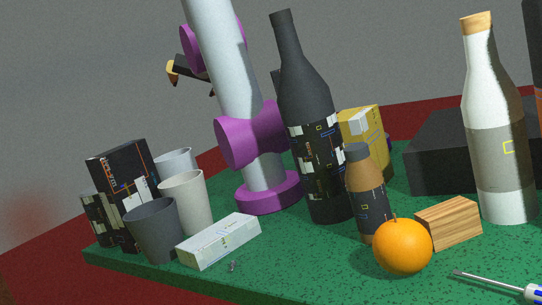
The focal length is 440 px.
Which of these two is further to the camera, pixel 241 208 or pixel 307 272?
pixel 241 208

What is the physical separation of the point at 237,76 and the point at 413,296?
0.431m

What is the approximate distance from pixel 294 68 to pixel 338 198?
0.190 meters

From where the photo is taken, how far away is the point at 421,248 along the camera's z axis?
0.434 metres

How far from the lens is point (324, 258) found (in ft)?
1.776

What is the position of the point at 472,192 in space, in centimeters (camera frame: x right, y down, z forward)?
(26.9, 5.3, 58.9)

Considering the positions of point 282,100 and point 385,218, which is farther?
point 282,100

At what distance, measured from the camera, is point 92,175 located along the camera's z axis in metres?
0.725

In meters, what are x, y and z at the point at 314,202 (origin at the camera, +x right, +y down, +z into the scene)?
(0.062, 0.071, 0.629)

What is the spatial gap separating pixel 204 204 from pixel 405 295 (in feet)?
1.325

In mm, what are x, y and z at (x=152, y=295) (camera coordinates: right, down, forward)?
(-688, 828, 2550)

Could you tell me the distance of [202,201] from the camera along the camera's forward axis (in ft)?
2.435

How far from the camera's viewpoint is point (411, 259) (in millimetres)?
432

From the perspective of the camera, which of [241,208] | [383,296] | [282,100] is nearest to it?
[383,296]

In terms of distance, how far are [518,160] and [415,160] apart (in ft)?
0.514

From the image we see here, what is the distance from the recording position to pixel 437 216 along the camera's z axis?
480 mm

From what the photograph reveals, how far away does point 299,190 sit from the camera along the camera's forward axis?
29.50 inches

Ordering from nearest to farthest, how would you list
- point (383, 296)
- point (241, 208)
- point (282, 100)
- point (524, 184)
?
point (383, 296) → point (524, 184) → point (282, 100) → point (241, 208)

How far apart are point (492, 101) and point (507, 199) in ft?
0.365

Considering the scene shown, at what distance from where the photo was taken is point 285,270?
1.781ft

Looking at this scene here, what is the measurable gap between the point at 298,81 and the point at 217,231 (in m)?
0.250

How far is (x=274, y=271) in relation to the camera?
548mm
